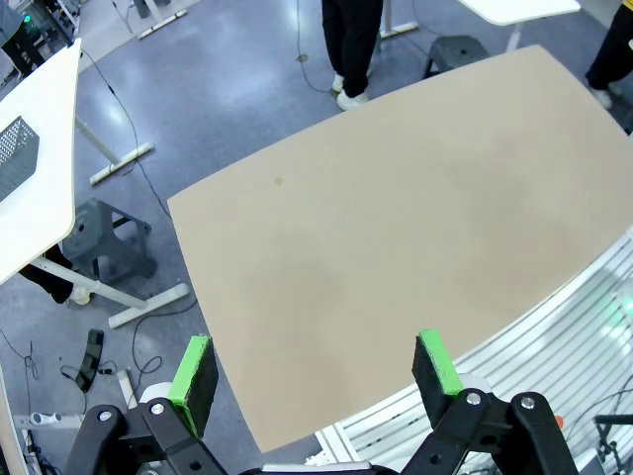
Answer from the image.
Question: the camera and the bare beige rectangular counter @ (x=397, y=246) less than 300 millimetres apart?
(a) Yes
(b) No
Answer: (b) No

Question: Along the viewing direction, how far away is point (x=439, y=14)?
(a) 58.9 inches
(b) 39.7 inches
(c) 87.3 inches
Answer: (c) 87.3 inches

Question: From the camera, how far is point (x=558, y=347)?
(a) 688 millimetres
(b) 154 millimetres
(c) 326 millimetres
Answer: (a) 688 millimetres

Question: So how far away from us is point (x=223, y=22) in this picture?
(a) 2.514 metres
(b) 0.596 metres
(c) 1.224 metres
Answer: (a) 2.514 metres

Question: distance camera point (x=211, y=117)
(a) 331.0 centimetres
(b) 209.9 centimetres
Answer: (b) 209.9 centimetres

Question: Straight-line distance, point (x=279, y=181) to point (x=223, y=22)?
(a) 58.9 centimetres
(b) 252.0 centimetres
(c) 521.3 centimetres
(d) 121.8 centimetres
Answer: (b) 252.0 centimetres

